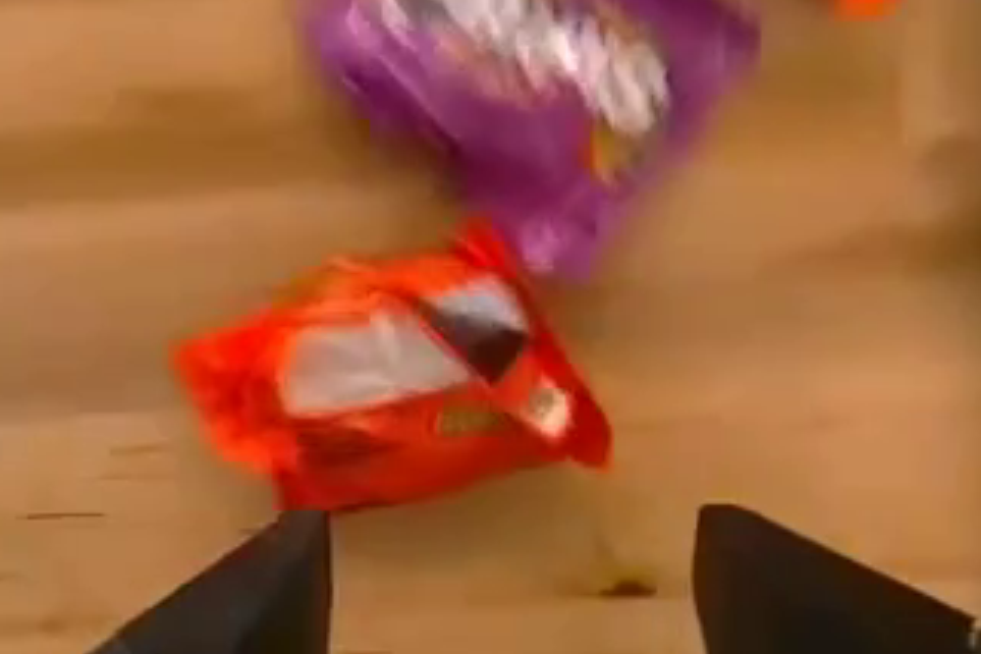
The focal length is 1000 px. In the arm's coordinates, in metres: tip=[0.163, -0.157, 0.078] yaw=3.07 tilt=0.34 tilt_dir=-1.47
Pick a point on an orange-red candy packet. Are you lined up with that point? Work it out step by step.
Orange-red candy packet: at (395, 389)
Going straight down, the gripper lands at: (524, 470)
Offset right in the image: about -0.024 m
Offset up in the image: about 0.015 m
Image right, in the arm's axes = (cos(yaw), sin(yaw)) = (cos(3.07), sin(3.07)) = (-0.997, 0.072)
Image up, in the arm's axes = (-sin(yaw), cos(yaw)) = (-0.072, -0.997)
Move = offset right * image right + offset up * image up = -0.024 * (-0.997, 0.072) + 0.015 * (-0.072, -0.997) = (0.023, -0.017) m
New position = tip + move = (0.163, -0.157) + (0.023, -0.017) = (0.186, -0.174) m
Distance to move = sqrt(0.023^2 + (-0.017)^2) = 0.029 m
Lined up (within 0.02 m)? 0.029 >= 0.02, so no
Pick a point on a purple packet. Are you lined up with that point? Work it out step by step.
Purple packet: at (524, 44)
Going straight down, the gripper lands at: (524, 470)
Offset right in the image: about 0.000 m
Offset up in the image: about 0.081 m
Image right, in the arm's axes = (cos(yaw), sin(yaw)) = (cos(3.07), sin(3.07)) = (-0.997, 0.072)
Image up, in the arm's axes = (-sin(yaw), cos(yaw)) = (-0.072, -0.997)
Move = offset right * image right + offset up * image up = 0.000 * (-0.997, 0.072) + 0.081 * (-0.072, -0.997) = (-0.006, -0.081) m
New position = tip + move = (0.163, -0.157) + (-0.006, -0.081) = (0.157, -0.238) m
Distance to move = sqrt((-0.006)^2 + (-0.081)^2) = 0.081 m
Lined up (within 0.02 m)? 0.081 >= 0.02, so no
